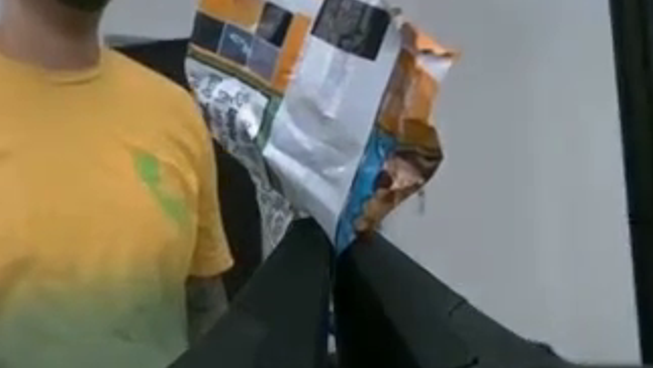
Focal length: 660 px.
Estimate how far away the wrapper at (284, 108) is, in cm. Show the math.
Physical span ≈ 4.3 cm
Edges: (189, 80), (441, 154)
Span in the image = √((441 - 189)² + (154 - 80)²) = 263 px
Distance = focal length · physical span / span in the image = 660 · 4.3 / 263 = 10.8 cm
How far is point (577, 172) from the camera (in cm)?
315.8
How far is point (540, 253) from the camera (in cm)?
327.0
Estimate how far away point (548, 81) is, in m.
3.230
